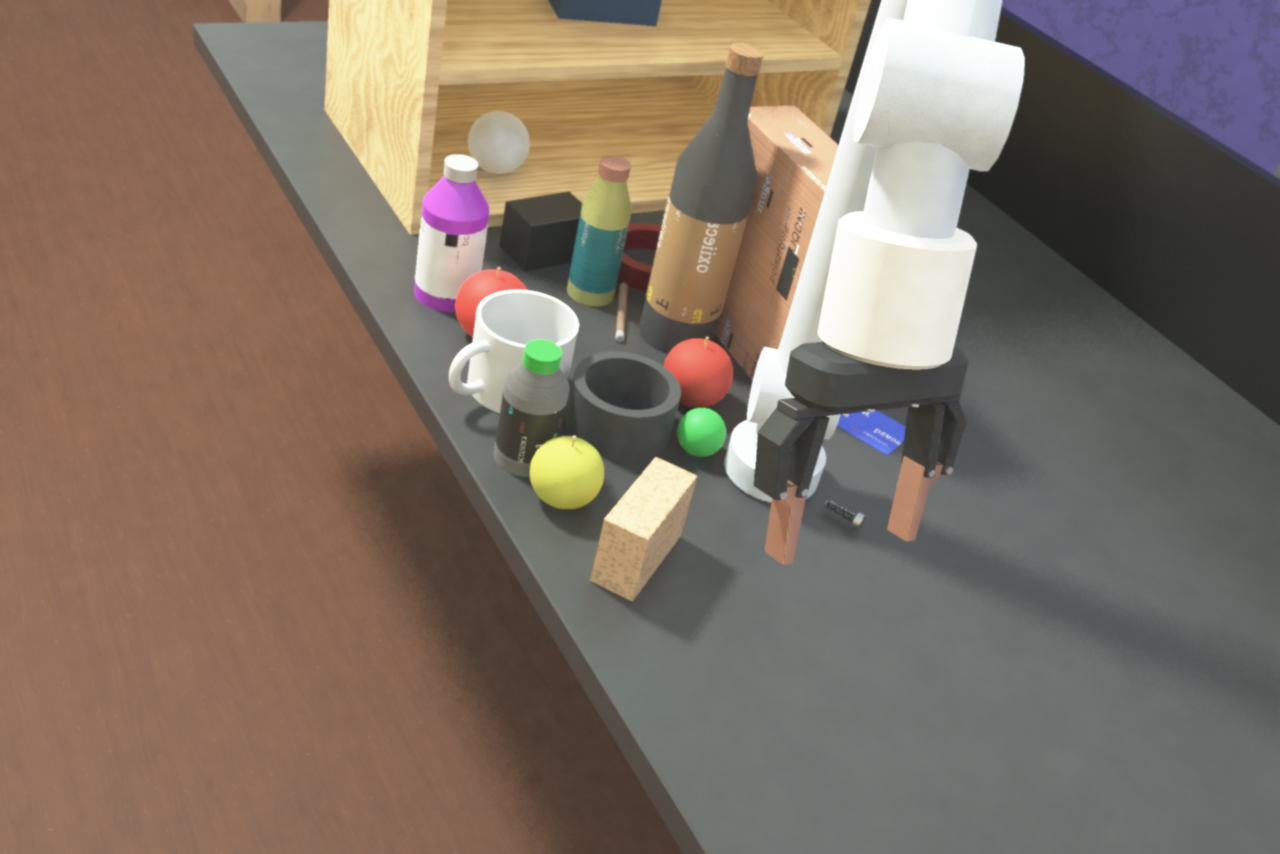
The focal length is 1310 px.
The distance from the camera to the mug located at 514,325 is 120.3 cm.
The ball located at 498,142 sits 142.9 cm from the camera.
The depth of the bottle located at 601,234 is 127.5 cm.
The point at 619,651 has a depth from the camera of 96.4 cm.
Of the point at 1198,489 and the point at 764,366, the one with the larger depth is the point at 1198,489.
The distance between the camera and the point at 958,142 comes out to 66.7 cm.
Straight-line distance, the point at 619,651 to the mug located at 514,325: 36.6 cm.
